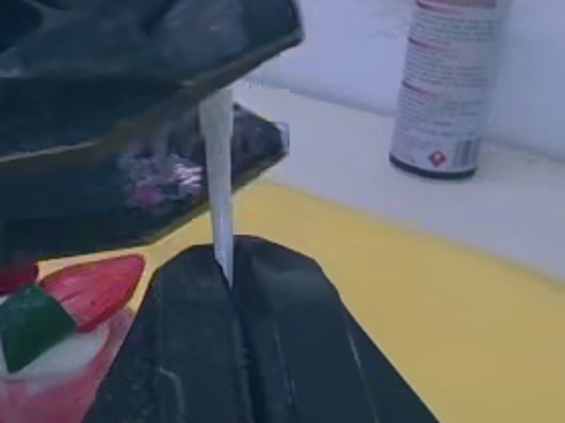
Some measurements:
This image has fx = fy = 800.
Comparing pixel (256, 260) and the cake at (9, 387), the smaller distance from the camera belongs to pixel (256, 260).
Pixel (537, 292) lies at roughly 438 mm from the camera.
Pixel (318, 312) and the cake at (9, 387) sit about 158 mm from each other.
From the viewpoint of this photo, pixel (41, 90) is 81 mm away.
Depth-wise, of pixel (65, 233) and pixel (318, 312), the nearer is pixel (318, 312).
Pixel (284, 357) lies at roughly 72 mm from the camera.
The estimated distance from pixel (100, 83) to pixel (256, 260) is 25 mm.
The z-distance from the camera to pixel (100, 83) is 82 mm.
